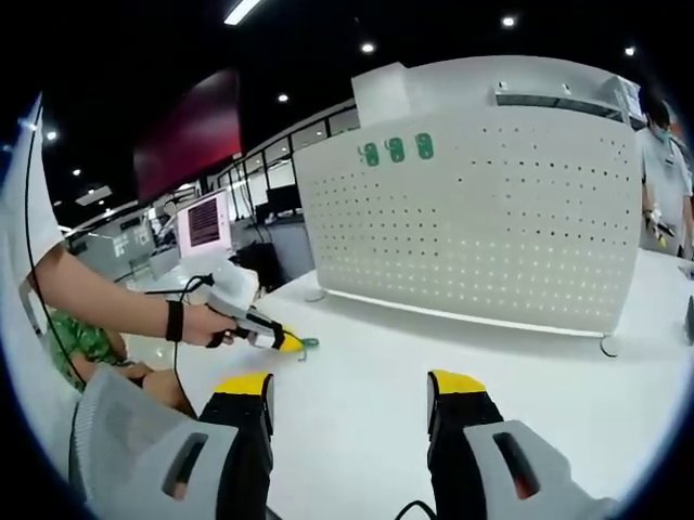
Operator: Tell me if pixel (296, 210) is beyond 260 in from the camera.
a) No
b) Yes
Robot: a) No
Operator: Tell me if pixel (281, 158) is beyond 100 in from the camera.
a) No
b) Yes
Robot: b) Yes
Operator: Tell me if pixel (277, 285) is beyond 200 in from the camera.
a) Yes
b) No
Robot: b) No
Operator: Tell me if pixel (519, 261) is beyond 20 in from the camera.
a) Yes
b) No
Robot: b) No
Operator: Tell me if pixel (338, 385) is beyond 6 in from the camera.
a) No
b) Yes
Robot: b) Yes
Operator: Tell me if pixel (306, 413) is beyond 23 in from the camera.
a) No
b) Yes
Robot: a) No
